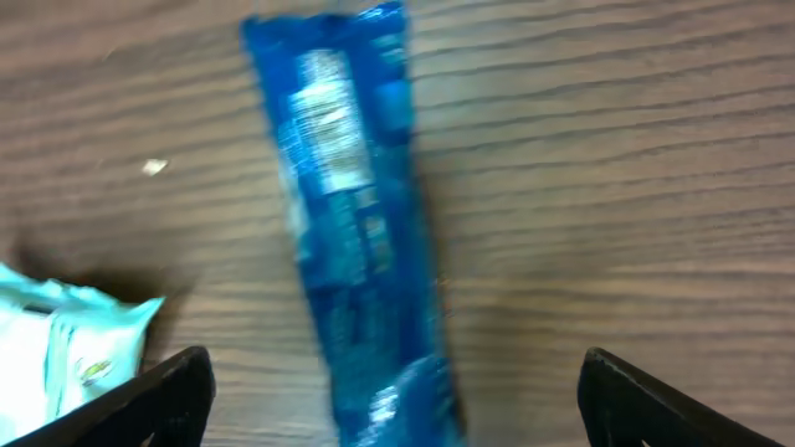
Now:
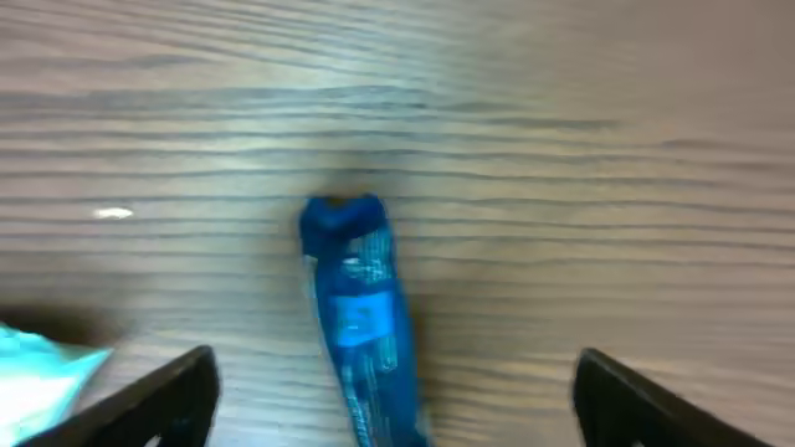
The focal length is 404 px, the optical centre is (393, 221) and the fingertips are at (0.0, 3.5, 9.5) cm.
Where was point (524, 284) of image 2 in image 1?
[606, 185]
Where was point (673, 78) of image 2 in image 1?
out of view
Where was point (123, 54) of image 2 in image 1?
[135, 4]
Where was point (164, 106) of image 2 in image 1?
[182, 49]
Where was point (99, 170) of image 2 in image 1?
[133, 127]
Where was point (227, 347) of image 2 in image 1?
[279, 295]
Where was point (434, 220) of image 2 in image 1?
[484, 124]
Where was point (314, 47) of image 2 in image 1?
out of view
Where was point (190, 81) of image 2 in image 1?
[202, 18]
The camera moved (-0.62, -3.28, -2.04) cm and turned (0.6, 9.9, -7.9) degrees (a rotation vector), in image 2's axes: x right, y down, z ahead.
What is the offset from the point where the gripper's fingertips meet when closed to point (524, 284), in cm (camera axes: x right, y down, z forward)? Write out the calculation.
Same point in image 1: (606, 185)
Lens distortion: small
Without the rotation = (606, 185) rotated by (-0.6, -9.9, 7.9) degrees = (526, 215)
Parallax in y = 215 - 284 = -69 px
Pixels from centre = 215 - 221 = -6 px
Depth = (focal length * move down - pixels from centre * move ahead) / parallax = (404 * (-3.28) - (-6) * (-2.04)) / (-69) = (-1325.12 - 12.24) / (-69) = -1337.36 / (-69) = 19.4 cm
Right of the camera = (x - centre x) * depth / focal length = (524 - 393) * 19.4 / 404 = 6.3 cm
Down from the camera = (y - centre y) * depth / focal length = (284 - 221) * 19.4 / 404 = 3.0 cm
From the fingertips = (right, down, depth) - fingertips = (6.3, 3.0, 19.4) - (0.0, 3.5, 9.5) = (6.3, -0.5, 9.9) cm
Between the fingers? no
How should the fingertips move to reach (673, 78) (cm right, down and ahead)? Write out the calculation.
Same point in image 1: out of view, so can't triangulate
Depth ≈ 18.3 cm
Right of the camera ≈ 12.8 cm
Down from the camera ≈ -6.6 cm
From the fingertips = (right, down, depth) - fingertips = (12.8, -6.6, 18.3) - (0.0, 3.5, 9.5) = (12.8, -10.1, 8.8) cm
Between the fingers? no
